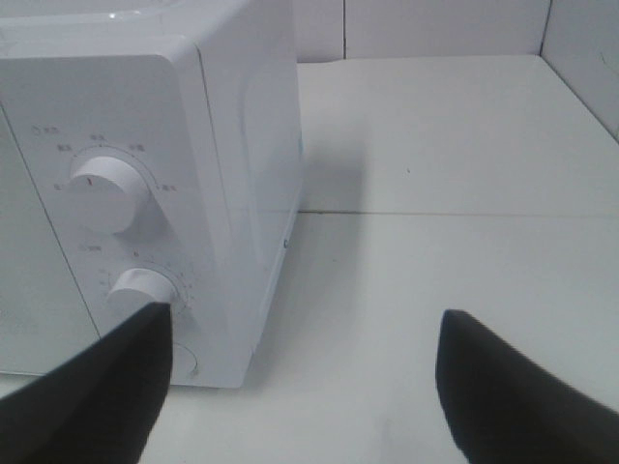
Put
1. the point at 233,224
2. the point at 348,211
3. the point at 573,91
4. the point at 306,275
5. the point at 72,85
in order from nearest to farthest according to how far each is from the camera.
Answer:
the point at 72,85, the point at 233,224, the point at 306,275, the point at 348,211, the point at 573,91

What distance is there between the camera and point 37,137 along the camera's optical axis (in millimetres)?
244

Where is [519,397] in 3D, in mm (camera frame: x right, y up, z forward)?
(36, -32, 84)

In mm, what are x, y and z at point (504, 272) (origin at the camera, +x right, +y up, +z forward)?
(174, -52, 436)

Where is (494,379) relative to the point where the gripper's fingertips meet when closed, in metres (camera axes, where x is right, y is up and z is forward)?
(0.035, 0.000, -0.027)

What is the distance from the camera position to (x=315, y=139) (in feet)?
2.268

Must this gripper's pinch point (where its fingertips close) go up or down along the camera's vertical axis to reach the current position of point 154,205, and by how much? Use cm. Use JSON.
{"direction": "up", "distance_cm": 3.6}

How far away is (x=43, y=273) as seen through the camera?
0.297 metres

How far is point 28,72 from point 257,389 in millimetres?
249

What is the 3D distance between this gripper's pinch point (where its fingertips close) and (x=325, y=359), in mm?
260

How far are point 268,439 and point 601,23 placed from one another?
2.310ft

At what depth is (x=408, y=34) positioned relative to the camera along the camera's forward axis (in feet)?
3.059

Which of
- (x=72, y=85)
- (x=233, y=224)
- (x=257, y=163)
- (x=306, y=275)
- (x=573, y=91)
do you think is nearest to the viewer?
(x=72, y=85)

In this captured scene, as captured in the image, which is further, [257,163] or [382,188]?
[382,188]

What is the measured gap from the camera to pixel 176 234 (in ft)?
0.877

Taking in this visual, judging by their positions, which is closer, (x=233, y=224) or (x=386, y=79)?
(x=233, y=224)

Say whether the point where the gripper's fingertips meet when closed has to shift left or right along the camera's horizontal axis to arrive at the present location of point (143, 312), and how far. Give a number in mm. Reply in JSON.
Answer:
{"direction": "left", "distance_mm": 37}

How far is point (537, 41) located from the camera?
2.986ft

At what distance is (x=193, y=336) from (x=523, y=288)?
278 mm

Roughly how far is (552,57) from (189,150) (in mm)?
827

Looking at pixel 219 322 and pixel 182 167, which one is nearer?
pixel 182 167

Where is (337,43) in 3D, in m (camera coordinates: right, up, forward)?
(0.054, 0.339, 0.964)

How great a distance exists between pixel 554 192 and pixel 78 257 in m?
0.480

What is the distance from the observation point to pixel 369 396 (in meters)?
0.338

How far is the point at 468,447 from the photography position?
0.104 m

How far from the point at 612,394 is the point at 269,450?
23.1 cm

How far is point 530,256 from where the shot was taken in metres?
0.451
